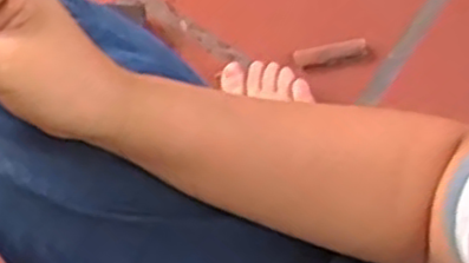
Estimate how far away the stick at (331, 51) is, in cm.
78.2
